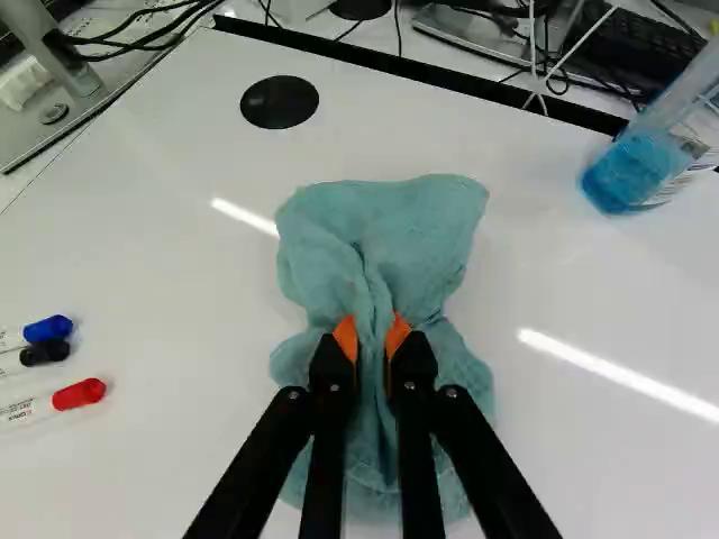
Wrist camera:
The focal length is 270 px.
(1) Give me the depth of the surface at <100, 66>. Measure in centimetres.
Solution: about 40.0 cm
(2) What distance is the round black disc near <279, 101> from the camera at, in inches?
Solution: about 12.0 in
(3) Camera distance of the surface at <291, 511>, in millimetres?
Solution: about 169 mm
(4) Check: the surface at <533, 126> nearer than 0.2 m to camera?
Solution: no
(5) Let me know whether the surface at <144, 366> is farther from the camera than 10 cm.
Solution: yes
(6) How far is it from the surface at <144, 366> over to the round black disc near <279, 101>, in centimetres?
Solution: about 29.9 cm
